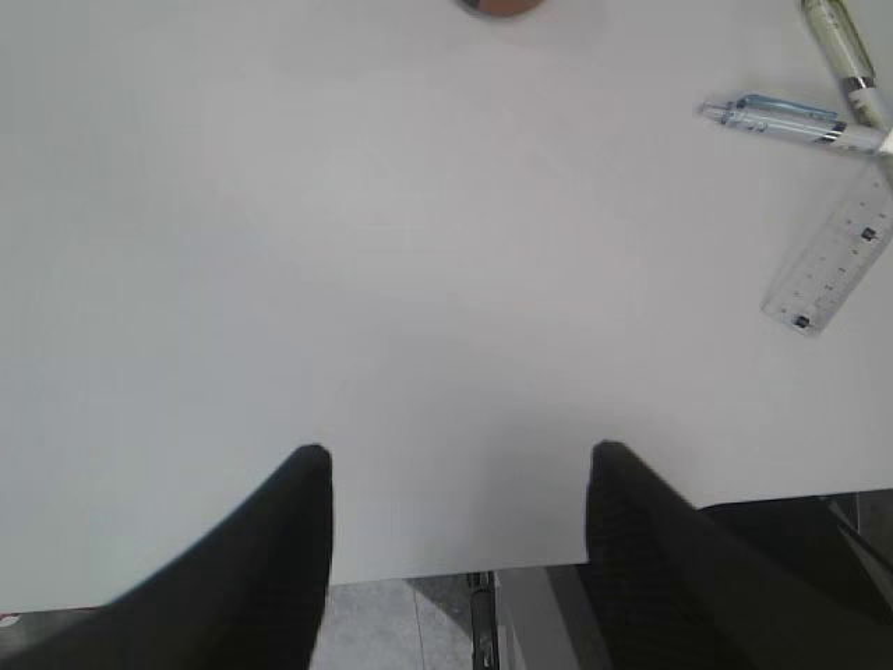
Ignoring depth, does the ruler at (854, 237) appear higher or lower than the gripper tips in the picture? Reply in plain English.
In the picture, the ruler at (854, 237) appears higher than the gripper tips.

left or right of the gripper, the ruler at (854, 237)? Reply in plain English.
Right, judging by the image.

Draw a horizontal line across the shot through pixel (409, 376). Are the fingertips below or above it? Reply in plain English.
The fingertips appear below pixel (409, 376) in the shot.

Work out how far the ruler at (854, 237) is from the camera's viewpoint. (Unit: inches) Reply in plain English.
It's 13.1 in away.

